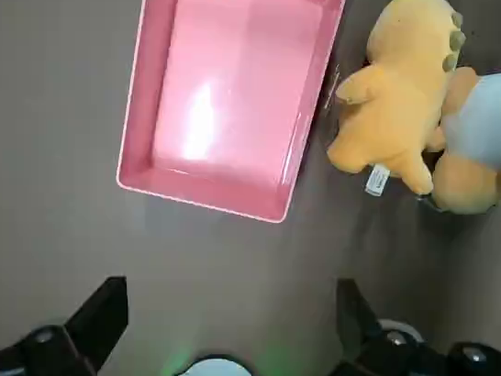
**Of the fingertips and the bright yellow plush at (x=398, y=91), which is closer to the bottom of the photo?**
the fingertips

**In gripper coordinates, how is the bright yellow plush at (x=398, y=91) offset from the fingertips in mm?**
right: 186 / up: 110 / forward: 310

